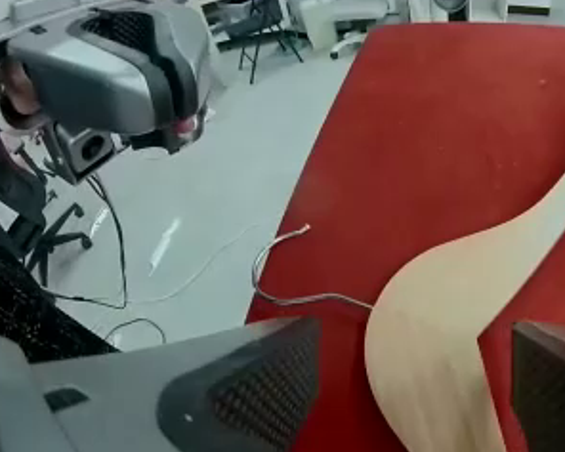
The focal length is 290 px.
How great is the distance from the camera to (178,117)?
11.9cm

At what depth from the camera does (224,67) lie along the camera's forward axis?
2.727 m

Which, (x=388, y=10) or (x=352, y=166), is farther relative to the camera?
(x=388, y=10)

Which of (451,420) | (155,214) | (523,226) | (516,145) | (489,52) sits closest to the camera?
(451,420)

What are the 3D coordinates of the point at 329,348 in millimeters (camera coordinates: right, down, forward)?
(19, 57, 133)

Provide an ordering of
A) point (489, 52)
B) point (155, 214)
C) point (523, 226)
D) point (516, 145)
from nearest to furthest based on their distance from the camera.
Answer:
point (523, 226) → point (516, 145) → point (489, 52) → point (155, 214)

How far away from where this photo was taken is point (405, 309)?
11.5 cm

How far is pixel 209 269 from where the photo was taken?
1.351 metres

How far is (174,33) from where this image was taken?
11.9 cm

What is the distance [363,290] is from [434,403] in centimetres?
6.2

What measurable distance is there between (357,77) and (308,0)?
2480 millimetres

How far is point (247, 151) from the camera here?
174.4 centimetres

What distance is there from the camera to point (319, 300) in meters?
0.148

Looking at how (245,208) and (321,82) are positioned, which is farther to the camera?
(321,82)

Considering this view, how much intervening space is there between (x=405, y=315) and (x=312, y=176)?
0.387 ft

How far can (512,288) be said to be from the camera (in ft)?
0.312

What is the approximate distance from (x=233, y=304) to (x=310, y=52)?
216.1 cm

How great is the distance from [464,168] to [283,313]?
0.137 metres

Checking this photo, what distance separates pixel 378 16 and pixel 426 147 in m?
2.121

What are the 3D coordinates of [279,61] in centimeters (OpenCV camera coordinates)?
(-11.0, -141.5, 239.3)

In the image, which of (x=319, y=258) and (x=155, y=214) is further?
(x=155, y=214)

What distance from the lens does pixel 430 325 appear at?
0.107 meters

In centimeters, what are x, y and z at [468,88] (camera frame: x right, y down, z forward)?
(15.2, -12.0, 19.3)
